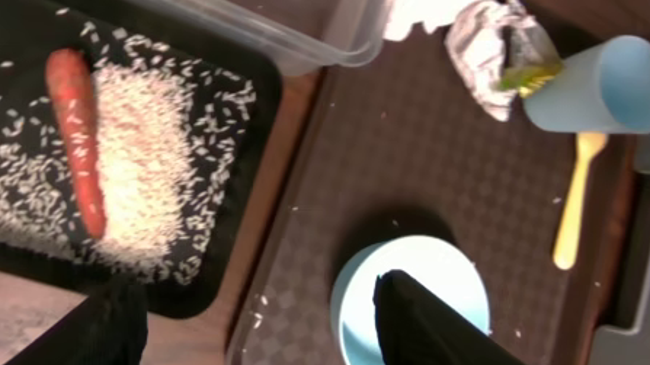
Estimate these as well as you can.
[request] which object is closer to the fingertips, the bowl at <422, 256> or the carrot at <67, 67>? just the name please.
[reply] carrot
[request] To bring the cup at <612, 79> to the carrot at <67, 67>, should the robot move it toward the left or the right side of the image?
[reply] left
[request] Which vertical direction in the frame gets the bowl at <422, 256> over to the cup at <612, 79>?
[reply] up
